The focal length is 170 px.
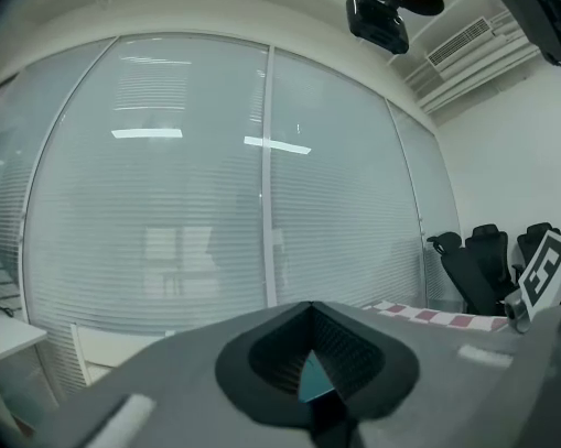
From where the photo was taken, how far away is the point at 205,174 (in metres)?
0.57

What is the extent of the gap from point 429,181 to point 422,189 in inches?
8.50

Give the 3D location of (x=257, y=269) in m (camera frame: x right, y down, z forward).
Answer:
(-0.082, 0.157, 0.573)

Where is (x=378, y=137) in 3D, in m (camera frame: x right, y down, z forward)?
(0.648, -0.598, 0.918)

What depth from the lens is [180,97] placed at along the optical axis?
1.882 feet

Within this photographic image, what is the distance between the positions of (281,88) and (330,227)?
2.552 feet

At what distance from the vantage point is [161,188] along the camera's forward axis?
516 millimetres

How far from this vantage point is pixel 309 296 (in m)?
0.61

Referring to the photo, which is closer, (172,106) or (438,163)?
(172,106)

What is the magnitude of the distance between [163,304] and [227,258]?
0.26 m

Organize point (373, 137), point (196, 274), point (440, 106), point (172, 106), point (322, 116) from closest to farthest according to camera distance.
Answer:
point (196, 274)
point (172, 106)
point (322, 116)
point (373, 137)
point (440, 106)

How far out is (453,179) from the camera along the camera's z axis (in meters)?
1.27

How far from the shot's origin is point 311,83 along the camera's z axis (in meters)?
0.82

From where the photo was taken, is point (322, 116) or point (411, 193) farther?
point (411, 193)

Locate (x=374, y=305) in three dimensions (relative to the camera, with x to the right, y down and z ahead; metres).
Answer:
(0.421, 0.386, 0.647)

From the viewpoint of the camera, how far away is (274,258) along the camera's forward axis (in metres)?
0.60

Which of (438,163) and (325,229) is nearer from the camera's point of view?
(325,229)

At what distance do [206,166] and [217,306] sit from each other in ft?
1.58

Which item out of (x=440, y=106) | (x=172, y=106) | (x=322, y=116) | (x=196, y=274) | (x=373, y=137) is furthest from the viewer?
(x=440, y=106)

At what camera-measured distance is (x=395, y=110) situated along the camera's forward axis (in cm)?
109.7

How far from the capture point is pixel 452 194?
4.106 feet

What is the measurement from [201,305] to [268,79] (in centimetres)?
106.6

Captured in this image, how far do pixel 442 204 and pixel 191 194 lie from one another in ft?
6.17
